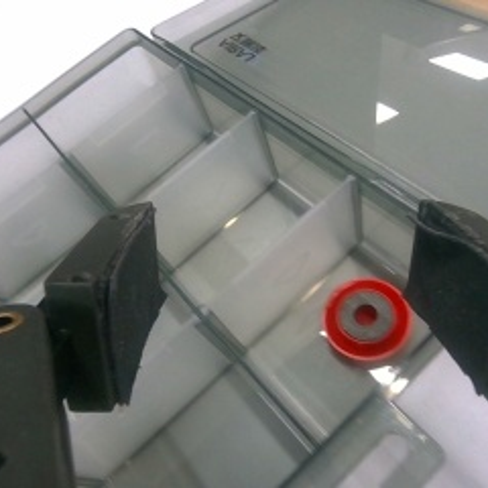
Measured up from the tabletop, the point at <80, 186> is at 0.025 m.
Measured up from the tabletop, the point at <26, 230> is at 0.025 m.
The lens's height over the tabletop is 0.156 m.
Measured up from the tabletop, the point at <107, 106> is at 0.023 m.
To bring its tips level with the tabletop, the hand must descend 0.056 m.
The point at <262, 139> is 0.029 m above the tabletop.
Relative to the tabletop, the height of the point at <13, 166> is 0.026 m.
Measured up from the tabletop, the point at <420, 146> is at 0.000 m.
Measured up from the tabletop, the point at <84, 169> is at 0.031 m.
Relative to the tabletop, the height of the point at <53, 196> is 0.030 m.
